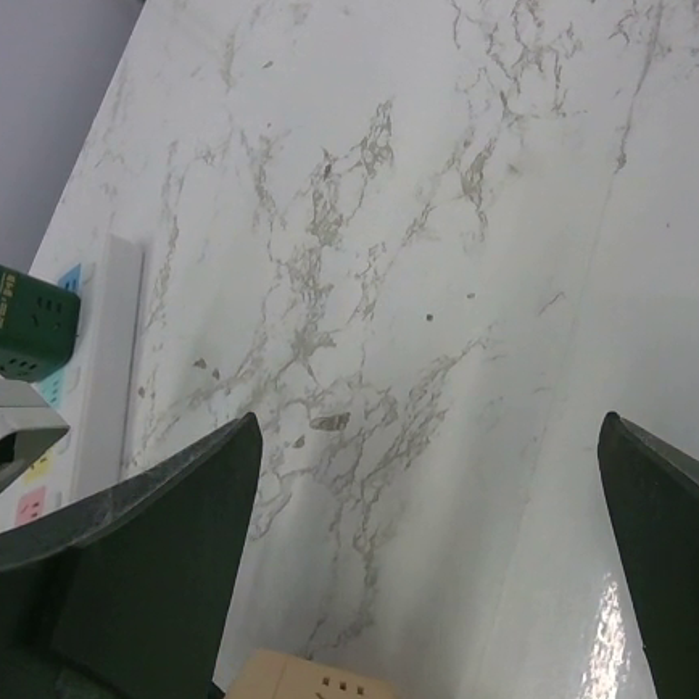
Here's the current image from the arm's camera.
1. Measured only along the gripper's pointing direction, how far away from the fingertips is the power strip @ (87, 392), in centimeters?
Still 15.8 cm.
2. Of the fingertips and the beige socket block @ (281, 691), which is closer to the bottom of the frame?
The beige socket block @ (281, 691) is closer to the bottom edge than the fingertips.
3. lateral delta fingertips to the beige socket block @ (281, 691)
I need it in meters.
Approximately 0.050 m left.
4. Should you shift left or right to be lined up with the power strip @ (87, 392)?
Left, no doubt.
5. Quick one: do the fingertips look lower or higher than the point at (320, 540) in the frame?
In the frame, the fingertips appear higher than the point at (320, 540).
